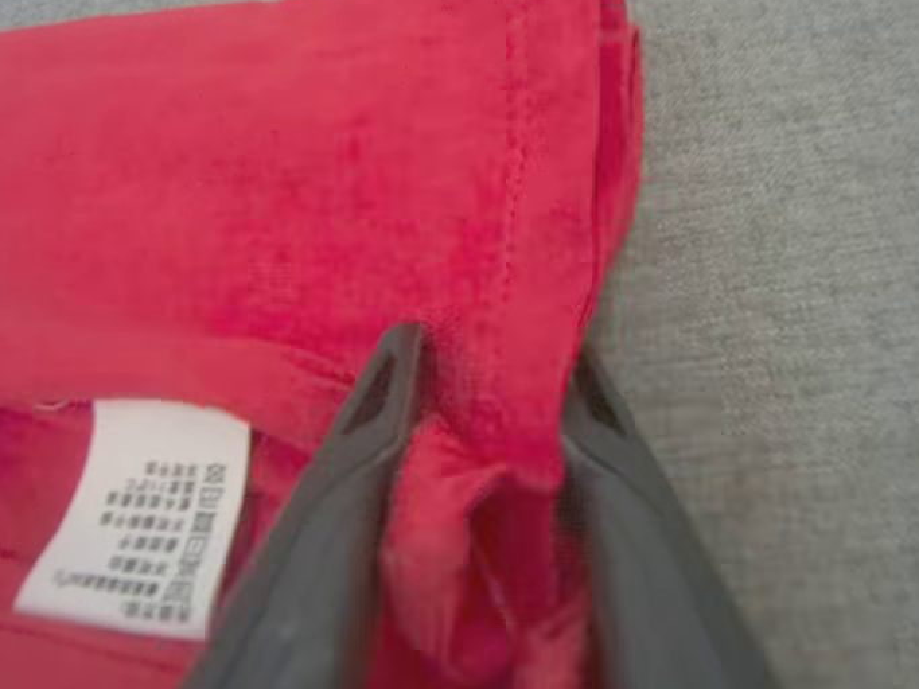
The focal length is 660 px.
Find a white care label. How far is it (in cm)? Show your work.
Location: (135, 517)
Edges: (107, 627), (171, 403)
Span in the image = sqrt((171 - 107)^2 + (627 - 403)^2) = 233 px
Actual span: about 3.3 cm
Depth = focal length * actual span / span in the image = 660 * 3.3 / 233 = 9.3 cm
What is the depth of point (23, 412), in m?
0.109
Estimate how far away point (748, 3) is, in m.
0.116
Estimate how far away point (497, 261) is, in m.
0.102
